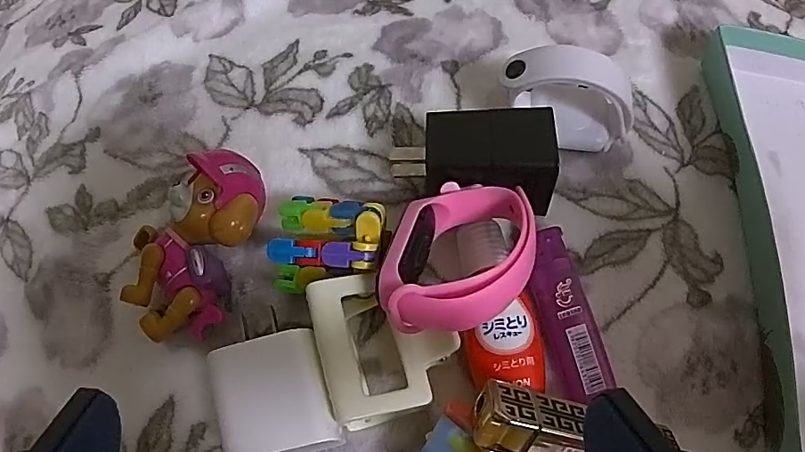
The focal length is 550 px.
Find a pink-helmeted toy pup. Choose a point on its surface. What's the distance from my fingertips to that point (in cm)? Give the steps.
Where the fingertips would meet: at (348, 378), depth: about 13.1 cm
Pink-helmeted toy pup: at (220, 200), depth: about 21.0 cm
Ahead = object depth - fingertip depth = 21.0 - 13.1 = 7.9 cm
Right of the fingertips: about -5.0 cm
Down from the fingertips: about -4.9 cm
Distance = sqrt(ahead^2 + right^2 + down^2) = sqrt(7.9^2 + (-5.0)^2 + (-4.9)^2) = 10.6 cm
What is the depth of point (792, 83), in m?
0.23
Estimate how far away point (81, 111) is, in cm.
28.6
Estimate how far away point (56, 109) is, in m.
0.29
